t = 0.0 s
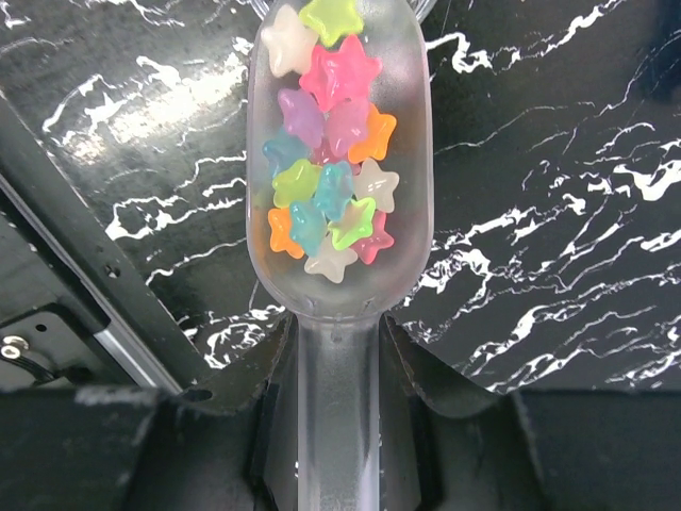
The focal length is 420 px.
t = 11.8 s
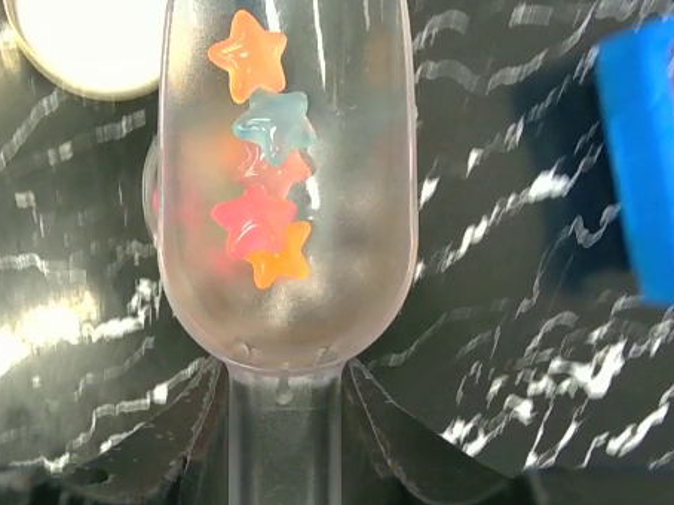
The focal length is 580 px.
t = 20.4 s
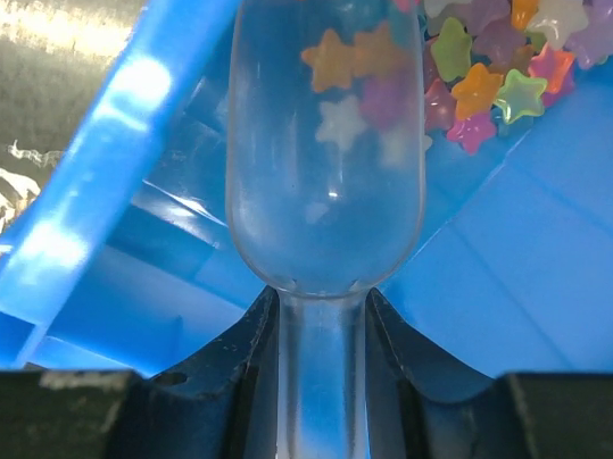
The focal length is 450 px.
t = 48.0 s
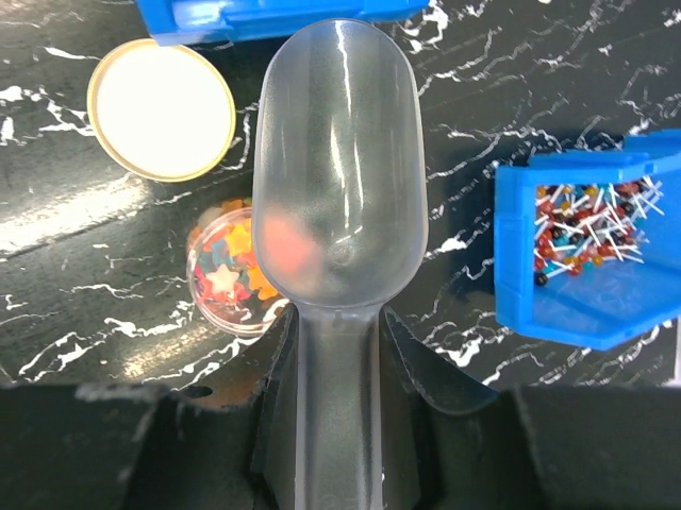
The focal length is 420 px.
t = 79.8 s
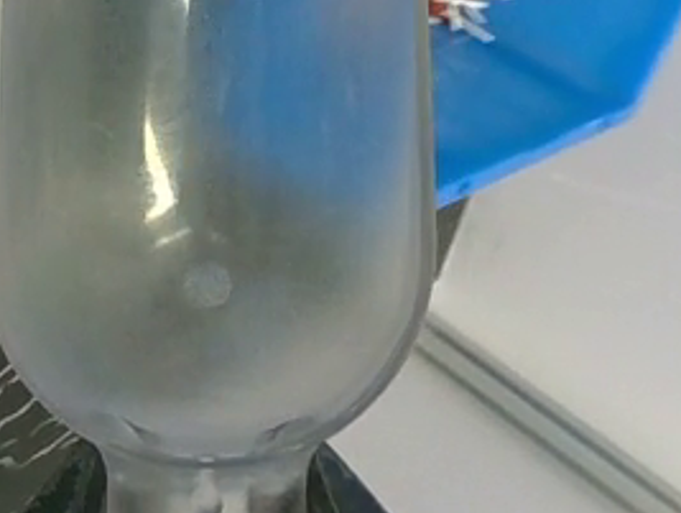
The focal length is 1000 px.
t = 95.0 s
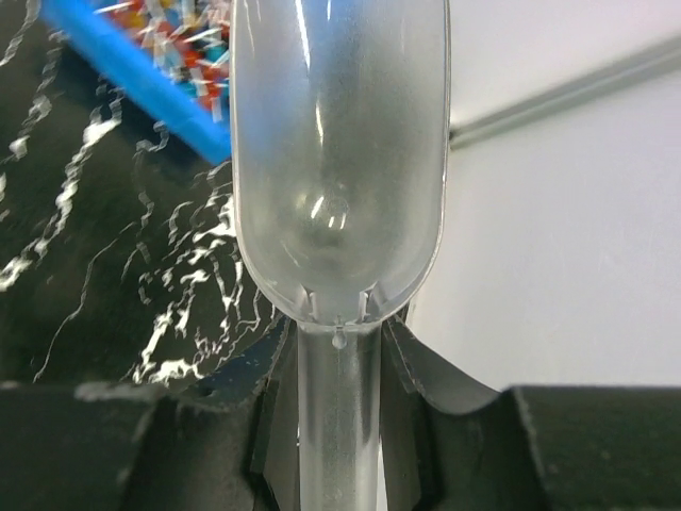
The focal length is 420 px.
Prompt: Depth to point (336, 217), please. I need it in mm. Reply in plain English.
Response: I'd estimate 112 mm.

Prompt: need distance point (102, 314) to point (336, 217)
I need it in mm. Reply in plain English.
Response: 269 mm or so.

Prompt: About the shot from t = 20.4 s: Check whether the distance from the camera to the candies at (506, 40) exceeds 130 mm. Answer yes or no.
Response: Yes.

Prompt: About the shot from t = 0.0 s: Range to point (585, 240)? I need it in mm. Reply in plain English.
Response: Close to 302 mm.

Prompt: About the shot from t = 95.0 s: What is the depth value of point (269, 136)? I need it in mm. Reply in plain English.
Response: Somewhere near 111 mm.

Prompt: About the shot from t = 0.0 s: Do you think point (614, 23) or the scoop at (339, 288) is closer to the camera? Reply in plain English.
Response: It's the scoop at (339, 288).

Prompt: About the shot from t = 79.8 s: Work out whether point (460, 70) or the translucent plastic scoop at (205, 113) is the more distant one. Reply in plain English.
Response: That would be point (460, 70).

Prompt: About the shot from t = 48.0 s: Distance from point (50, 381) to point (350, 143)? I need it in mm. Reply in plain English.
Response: That's roughly 288 mm.

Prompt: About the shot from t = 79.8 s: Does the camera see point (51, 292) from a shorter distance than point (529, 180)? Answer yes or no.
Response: Yes.

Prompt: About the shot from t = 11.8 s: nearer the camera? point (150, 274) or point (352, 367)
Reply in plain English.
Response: That would be point (352, 367).

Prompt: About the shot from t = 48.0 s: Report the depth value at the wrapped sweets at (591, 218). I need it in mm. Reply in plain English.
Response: Somewhere near 428 mm.

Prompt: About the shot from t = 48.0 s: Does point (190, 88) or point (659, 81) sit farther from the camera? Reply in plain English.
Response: point (659, 81)

